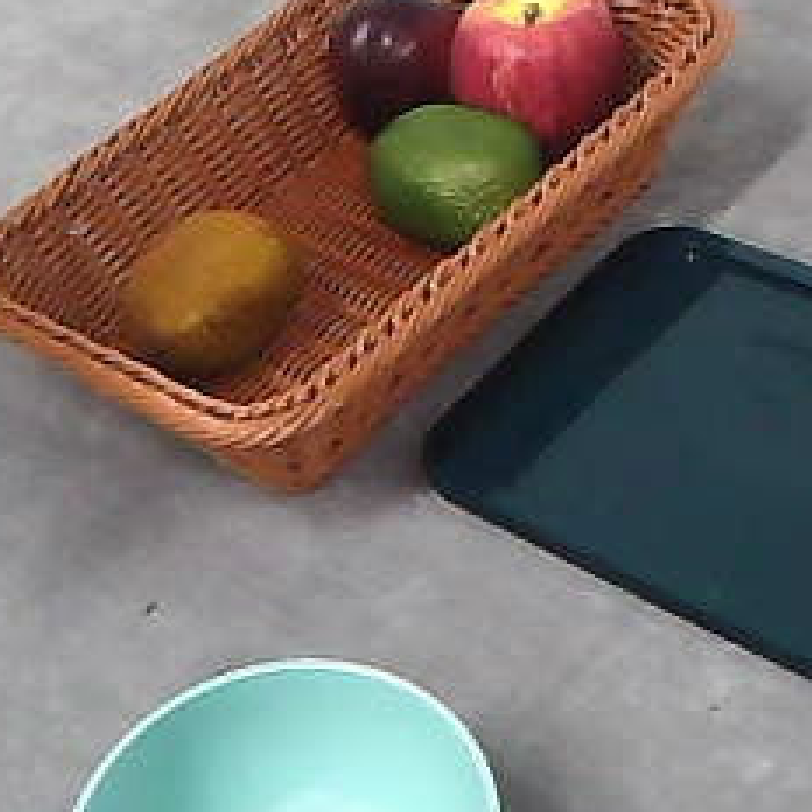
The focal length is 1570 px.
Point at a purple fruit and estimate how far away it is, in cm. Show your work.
Position in the image: (393, 54)
Edge pixels: (333, 70), (448, 41)
Span in pixels = √((448 - 333)² + (70 - 41)²) = 119 px
Actual span ≈ 5.1 cm
Distance = focal length × actual span / span in pixels = 1570 × 5.1 / 119 = 67.3 cm
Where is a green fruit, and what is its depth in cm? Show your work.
Position in the image: (456, 169)
Edge pixels: (389, 224), (498, 115)
Span in pixels = √((498 - 389)² + (224 - 115)²) = 154 px
Actual span ≈ 5.9 cm
Distance = focal length × actual span / span in pixels = 1570 × 5.9 / 154 = 60.1 cm
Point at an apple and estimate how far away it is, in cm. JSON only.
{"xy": [544, 47], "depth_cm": 61.3}
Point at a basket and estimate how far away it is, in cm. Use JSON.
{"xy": [82, 295], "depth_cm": 64.8}
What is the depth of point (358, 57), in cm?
65.8
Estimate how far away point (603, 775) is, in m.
0.475
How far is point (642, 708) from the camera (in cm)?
48.9
